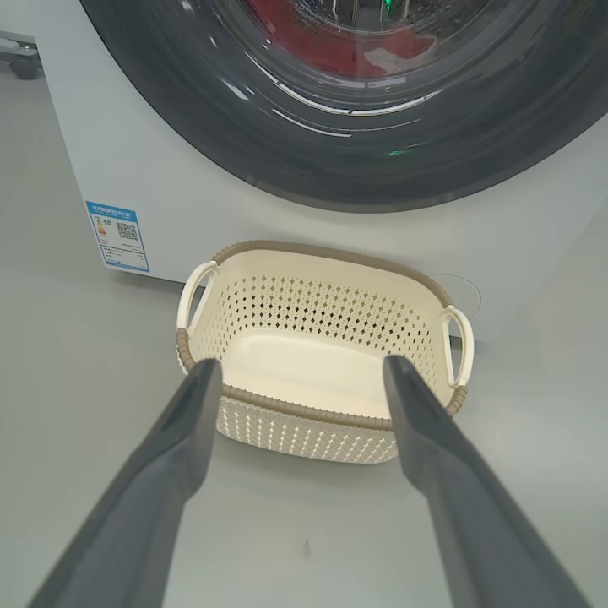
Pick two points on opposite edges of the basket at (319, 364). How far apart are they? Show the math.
Real span ≈ 23.8 cm
Edges: (302, 456), (341, 251)
Span in the image = √((341 − 302)² + (456 − 251)²) = 209 px
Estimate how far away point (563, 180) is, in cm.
39.6
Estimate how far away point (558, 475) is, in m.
0.50
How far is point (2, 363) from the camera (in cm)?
49.4
